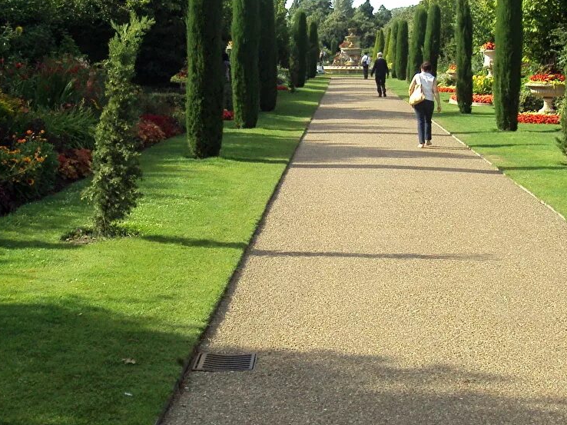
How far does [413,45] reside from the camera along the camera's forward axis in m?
48.7

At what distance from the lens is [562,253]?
9429 mm

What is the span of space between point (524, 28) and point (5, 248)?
28.5m

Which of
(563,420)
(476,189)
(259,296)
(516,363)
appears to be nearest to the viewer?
(563,420)

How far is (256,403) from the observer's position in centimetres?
535

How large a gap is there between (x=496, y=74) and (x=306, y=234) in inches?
604

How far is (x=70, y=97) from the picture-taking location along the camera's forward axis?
60.3 feet

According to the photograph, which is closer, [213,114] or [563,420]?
[563,420]

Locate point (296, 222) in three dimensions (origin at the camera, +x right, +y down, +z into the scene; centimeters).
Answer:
(16, 11, 1126)

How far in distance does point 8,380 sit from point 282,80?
4823cm

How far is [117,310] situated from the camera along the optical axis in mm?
7120

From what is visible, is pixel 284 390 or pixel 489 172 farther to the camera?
pixel 489 172

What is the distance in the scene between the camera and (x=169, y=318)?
22.8ft

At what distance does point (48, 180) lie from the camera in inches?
499

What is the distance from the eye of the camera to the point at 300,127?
2546 centimetres

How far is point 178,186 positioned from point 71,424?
904cm

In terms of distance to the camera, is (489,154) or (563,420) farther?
(489,154)

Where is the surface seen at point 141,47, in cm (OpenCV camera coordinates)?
(-429, -502, 2969)

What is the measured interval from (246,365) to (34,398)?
131 cm

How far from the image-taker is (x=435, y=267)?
8848 mm

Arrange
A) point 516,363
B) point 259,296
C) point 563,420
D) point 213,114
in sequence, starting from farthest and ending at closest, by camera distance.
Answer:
point 213,114 > point 259,296 > point 516,363 > point 563,420

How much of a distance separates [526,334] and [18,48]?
16.4m

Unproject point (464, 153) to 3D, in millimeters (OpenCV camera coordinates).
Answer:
(3569, -1168, 19054)
